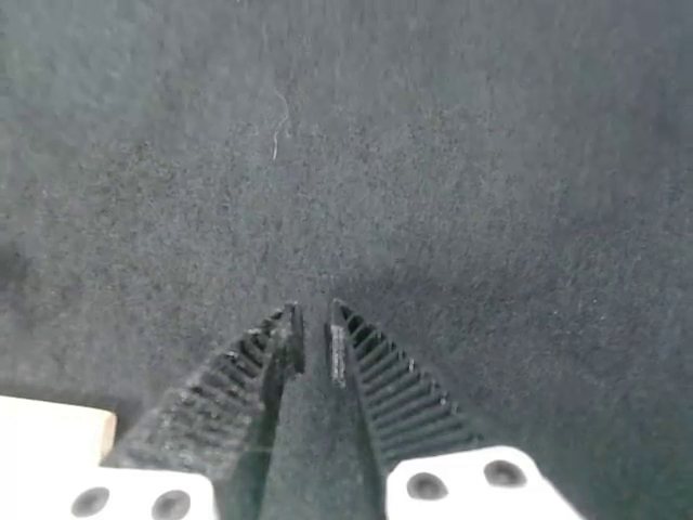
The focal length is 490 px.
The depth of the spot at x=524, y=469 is 0.075 m.
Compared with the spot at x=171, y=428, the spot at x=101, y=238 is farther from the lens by 0.058 m.
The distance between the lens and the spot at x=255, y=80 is 0.145 m.
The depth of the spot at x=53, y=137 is 0.142 m.
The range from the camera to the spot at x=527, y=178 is 0.145 m.
